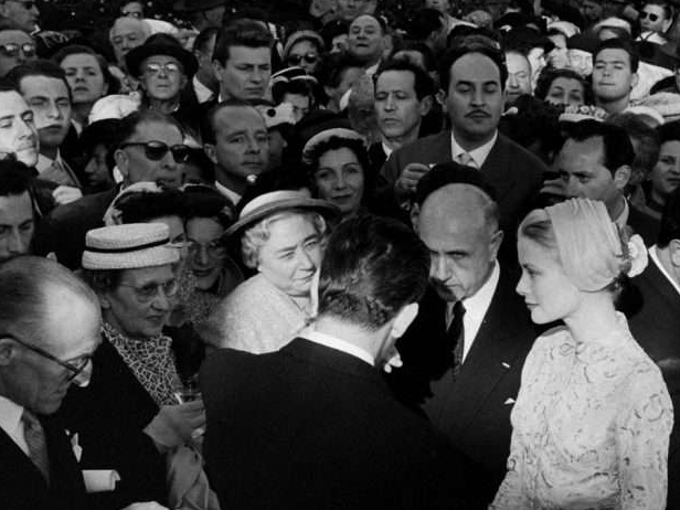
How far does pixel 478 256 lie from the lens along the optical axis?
343cm

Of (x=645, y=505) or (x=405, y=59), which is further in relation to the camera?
(x=405, y=59)

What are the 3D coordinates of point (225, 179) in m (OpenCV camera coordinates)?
(-0.47, -0.31, 5.02)

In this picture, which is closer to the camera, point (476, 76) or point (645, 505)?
point (645, 505)

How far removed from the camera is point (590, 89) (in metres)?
7.40

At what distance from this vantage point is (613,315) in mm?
2813

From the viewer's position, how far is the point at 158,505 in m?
2.89

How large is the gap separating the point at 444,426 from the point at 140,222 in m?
1.23

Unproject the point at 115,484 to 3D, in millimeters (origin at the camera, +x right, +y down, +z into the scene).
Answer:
(-561, 573, 3013)

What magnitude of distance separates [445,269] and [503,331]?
0.80ft

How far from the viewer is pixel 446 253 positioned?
135 inches

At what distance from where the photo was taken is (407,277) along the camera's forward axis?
2.50 metres

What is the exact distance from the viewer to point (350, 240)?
252 centimetres

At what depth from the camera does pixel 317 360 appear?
2389mm

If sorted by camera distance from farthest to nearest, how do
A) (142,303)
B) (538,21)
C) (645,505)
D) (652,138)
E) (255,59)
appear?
(538,21) > (255,59) > (652,138) > (142,303) > (645,505)

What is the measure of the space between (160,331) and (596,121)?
198 cm

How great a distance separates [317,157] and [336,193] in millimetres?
180

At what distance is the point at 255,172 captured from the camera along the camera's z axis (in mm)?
4958

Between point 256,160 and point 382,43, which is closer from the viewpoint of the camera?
point 256,160

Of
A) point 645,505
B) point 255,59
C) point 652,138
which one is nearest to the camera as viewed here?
point 645,505

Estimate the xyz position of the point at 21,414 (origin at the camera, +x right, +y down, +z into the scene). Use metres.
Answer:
(-0.72, 0.36, 2.74)

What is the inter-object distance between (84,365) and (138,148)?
81.5 inches

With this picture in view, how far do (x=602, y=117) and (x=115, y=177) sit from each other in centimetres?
245
